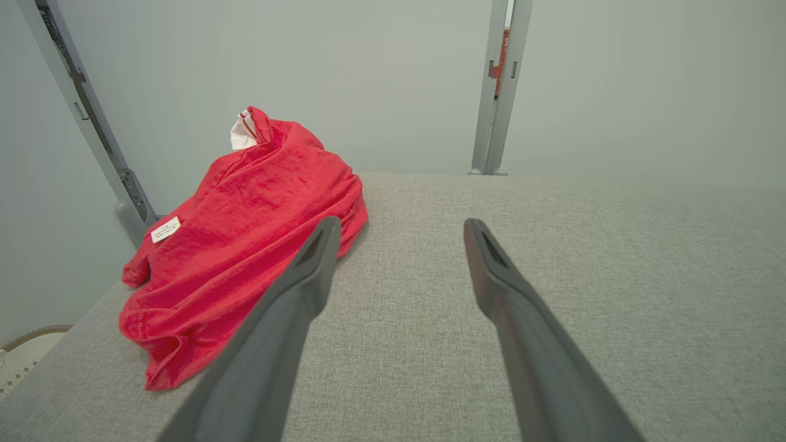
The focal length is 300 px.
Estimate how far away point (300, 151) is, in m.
0.318
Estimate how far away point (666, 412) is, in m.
0.180
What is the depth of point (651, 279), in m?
0.267
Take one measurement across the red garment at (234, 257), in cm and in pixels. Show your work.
True size ~ 24.1 cm
Endpoints: (148, 365), (323, 148)
Apparent size = sqrt((323 - 148)**2 + (365 - 148)**2) = 279 px
